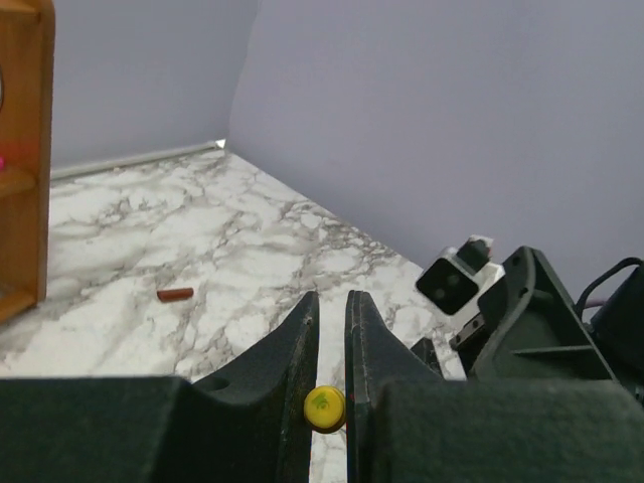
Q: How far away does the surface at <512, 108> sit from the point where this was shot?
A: Estimated at 70.5 centimeters.
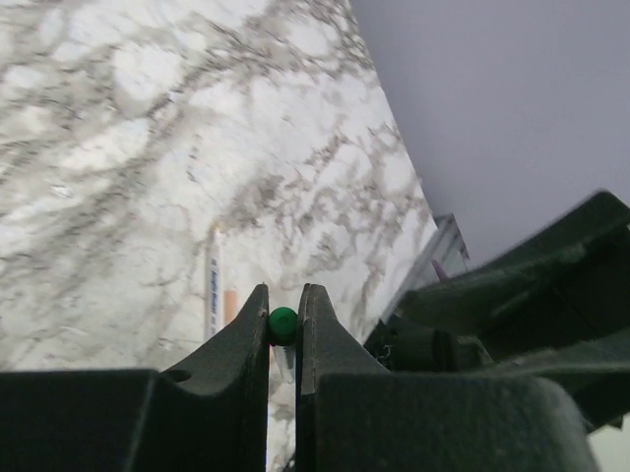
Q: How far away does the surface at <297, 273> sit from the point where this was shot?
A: Estimated at 41.5 centimeters.
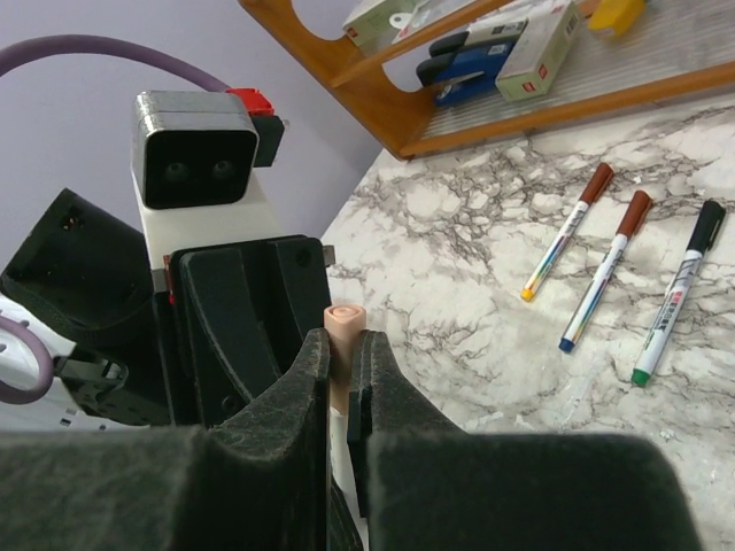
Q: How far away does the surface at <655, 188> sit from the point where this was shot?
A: Estimated at 39.3 centimeters.
